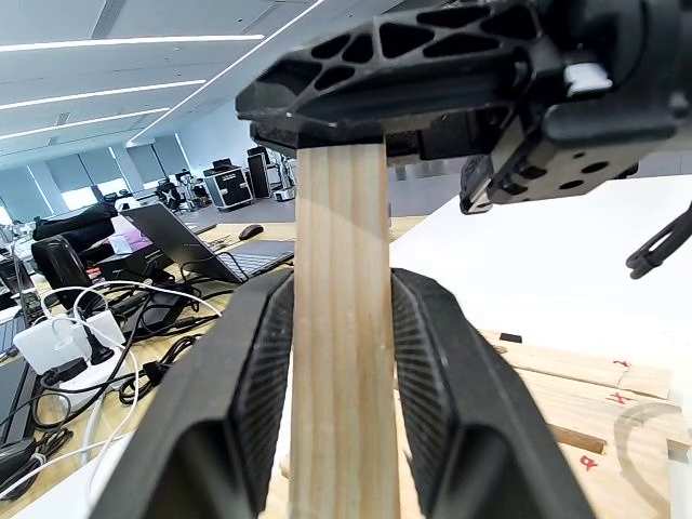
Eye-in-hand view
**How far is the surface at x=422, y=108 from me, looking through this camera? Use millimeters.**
82mm.

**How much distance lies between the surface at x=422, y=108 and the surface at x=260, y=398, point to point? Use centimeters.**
~7.7cm

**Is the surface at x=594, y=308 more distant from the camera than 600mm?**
no

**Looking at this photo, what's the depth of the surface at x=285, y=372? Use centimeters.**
It's 8.5cm away.

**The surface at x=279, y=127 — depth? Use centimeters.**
I'd estimate 9.5cm.

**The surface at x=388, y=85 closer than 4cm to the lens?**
no

